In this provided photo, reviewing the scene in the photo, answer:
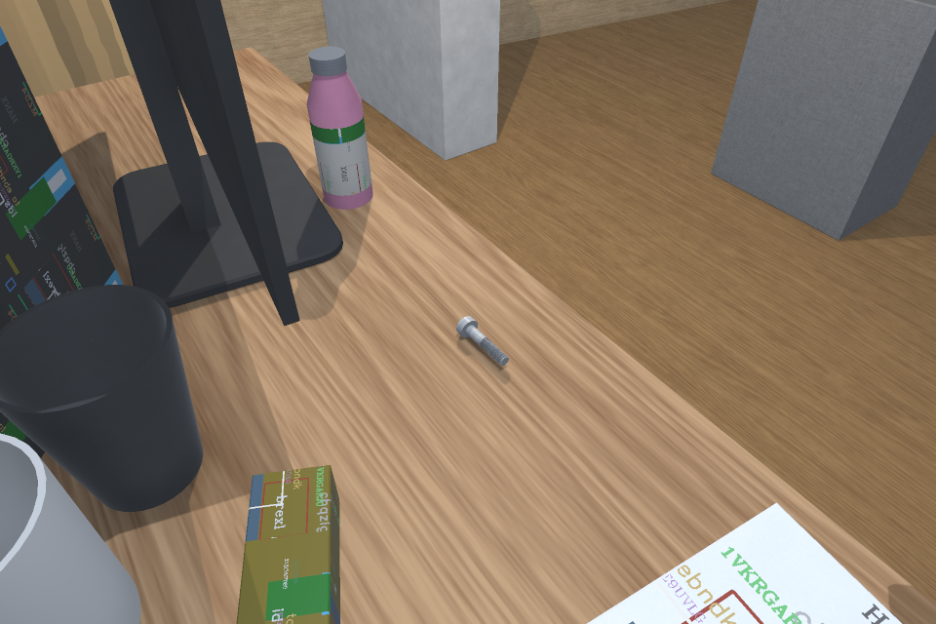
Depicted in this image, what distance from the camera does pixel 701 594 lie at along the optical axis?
0.15 metres

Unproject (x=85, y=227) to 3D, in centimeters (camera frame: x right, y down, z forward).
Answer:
(-26.0, -5.7, 44.4)

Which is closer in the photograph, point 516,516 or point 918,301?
point 516,516

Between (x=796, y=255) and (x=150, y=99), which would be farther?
(x=796, y=255)

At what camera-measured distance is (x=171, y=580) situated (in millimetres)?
350

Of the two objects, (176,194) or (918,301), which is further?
(918,301)

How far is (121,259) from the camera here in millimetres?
557

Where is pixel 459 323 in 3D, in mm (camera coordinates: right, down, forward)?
(-6, 8, 477)

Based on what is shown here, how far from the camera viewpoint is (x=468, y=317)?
47.9cm

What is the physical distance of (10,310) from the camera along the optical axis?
378 mm

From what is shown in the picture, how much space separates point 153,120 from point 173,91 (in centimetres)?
2.7

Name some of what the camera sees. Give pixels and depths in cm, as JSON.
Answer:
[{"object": "cup", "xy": [118, 426], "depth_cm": 32.2}, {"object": "bottle", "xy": [338, 131], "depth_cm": 55.8}]

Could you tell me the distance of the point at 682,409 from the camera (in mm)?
432

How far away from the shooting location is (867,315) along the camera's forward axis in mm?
1738

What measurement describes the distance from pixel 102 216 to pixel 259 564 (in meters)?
0.43

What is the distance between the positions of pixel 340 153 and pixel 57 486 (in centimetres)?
36.8

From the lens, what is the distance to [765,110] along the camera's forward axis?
200.7cm

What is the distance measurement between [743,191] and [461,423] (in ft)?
6.72
